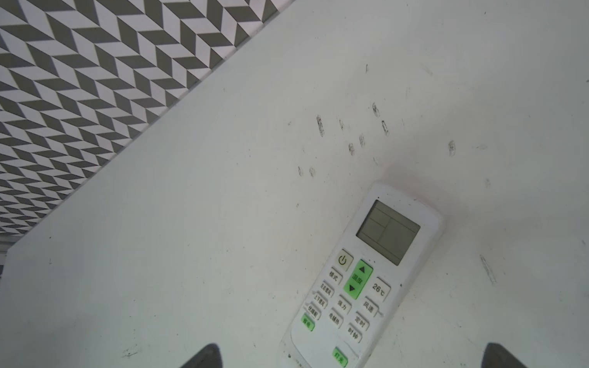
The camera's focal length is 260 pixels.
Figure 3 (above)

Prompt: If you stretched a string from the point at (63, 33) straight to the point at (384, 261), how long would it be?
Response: 40.2cm

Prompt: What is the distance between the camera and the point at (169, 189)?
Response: 36.5cm

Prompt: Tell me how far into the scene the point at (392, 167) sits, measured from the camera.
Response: 17.6cm

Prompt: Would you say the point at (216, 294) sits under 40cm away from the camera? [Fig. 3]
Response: yes

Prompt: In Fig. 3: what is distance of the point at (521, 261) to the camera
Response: 11.3cm

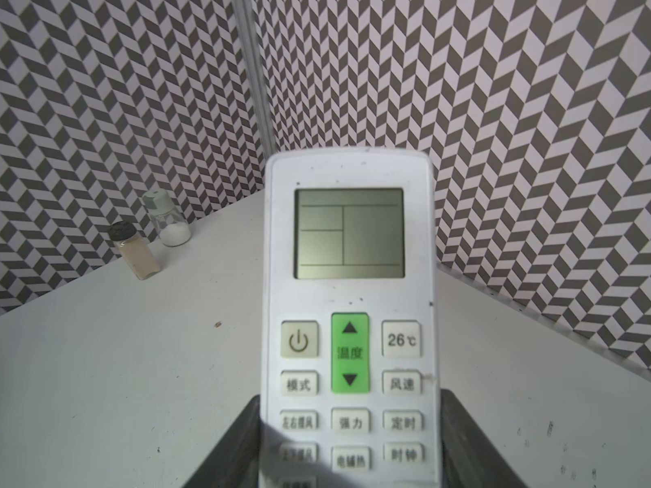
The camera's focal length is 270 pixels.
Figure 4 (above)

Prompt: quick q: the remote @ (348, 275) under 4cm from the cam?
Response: no

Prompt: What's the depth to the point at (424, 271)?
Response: 8.5cm

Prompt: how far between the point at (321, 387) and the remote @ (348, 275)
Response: 3.3cm

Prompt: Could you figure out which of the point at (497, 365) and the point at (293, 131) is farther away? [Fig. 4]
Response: the point at (293, 131)

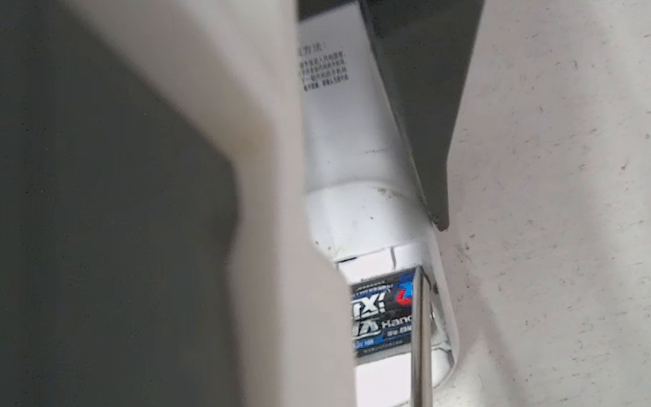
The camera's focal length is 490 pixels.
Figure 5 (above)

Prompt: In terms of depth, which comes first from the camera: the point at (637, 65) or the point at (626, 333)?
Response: the point at (626, 333)

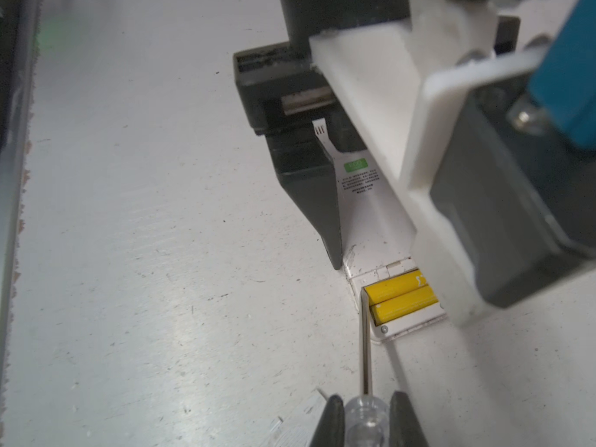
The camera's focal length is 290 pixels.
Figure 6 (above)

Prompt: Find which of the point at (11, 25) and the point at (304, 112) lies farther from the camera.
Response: the point at (11, 25)

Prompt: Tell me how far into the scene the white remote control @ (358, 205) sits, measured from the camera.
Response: 17.6cm

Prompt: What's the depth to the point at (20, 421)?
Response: 15.0cm

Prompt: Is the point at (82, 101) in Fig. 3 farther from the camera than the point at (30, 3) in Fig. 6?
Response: yes

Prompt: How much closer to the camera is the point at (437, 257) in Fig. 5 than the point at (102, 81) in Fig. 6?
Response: 9.3cm

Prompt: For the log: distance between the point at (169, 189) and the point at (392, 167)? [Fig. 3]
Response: 29.4cm

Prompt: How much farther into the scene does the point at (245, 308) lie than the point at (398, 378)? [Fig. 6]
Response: 2.3cm

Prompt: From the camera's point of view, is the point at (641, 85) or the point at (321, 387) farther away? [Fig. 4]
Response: the point at (641, 85)

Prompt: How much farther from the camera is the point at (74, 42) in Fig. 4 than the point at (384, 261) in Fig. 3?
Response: 35.9cm

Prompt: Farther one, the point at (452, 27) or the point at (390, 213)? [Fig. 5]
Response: the point at (390, 213)

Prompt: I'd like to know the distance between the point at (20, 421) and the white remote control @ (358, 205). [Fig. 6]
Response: 18.7cm

